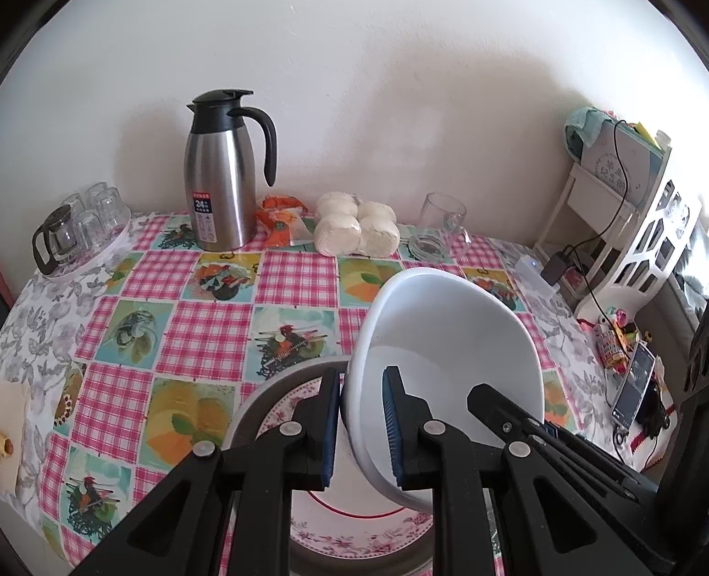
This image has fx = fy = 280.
Depth check: which is nearer the camera, the spot at pixel (545, 379) or the spot at pixel (444, 259)? Answer in a sentence. -> The spot at pixel (545, 379) sits closer.
depth of the spot at pixel (164, 347)
Tell me briefly. -> Estimated at 311 mm.
What's the length of the vector from the spot at pixel (321, 500) to the spot at pixel (444, 259)? Tell me briefly. -> Best guess: 462 mm.
Determine whether the spot at pixel (370, 242) is positioned farther from the camera than the spot at pixel (438, 272). -> Yes
Nearer to camera: the spot at pixel (327, 540), or the spot at pixel (321, 500)? Tell me briefly. -> Going with the spot at pixel (327, 540).
What distance is there between the spot at pixel (370, 242) and the spot at pixel (438, 272)? Answer in a sentence. -> The distance is about 351 mm.
